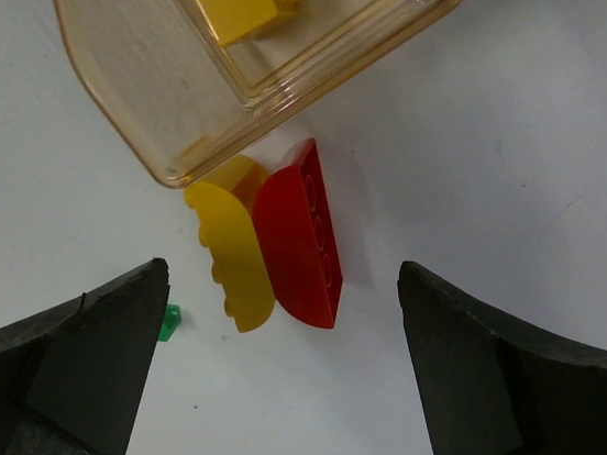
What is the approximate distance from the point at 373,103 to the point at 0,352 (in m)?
0.127

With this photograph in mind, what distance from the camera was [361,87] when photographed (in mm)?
149

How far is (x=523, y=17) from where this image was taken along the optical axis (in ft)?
0.429

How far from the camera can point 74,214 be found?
0.196 meters

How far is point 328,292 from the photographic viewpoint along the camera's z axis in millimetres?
154

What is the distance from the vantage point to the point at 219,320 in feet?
0.686

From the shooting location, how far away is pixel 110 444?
108 millimetres

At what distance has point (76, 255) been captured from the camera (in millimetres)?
207

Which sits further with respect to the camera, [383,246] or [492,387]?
[383,246]

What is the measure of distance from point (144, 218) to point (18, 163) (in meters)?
0.062

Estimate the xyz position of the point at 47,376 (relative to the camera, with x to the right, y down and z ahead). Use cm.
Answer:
(-4.8, 2.8, 8.1)

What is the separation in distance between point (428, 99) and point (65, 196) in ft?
0.524

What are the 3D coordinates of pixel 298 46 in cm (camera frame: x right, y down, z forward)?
(-0.2, -6.1, 14.5)

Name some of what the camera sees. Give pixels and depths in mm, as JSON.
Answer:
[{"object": "amber tray", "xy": [135, 87], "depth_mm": 108}]

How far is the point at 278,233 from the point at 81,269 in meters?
0.121

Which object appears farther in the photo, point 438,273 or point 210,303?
point 210,303

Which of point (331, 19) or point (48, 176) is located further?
point (48, 176)

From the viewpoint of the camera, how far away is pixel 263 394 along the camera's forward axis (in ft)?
0.745
